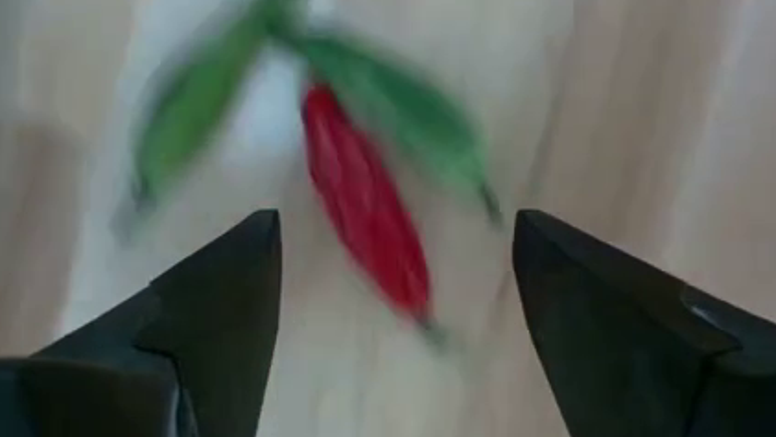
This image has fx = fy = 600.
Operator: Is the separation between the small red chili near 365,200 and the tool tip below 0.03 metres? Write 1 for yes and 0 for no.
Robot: 1
